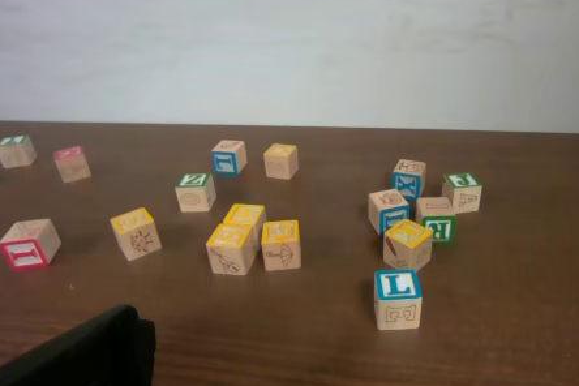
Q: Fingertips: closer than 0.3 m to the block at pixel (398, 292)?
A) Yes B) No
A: A
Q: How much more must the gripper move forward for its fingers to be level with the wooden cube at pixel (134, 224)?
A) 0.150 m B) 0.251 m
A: B
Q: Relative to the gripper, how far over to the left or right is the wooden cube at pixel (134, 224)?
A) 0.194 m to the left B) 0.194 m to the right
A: A
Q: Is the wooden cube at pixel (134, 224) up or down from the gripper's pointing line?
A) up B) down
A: B
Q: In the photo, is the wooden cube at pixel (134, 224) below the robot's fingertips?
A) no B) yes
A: A
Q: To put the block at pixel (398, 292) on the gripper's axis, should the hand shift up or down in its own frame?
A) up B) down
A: B
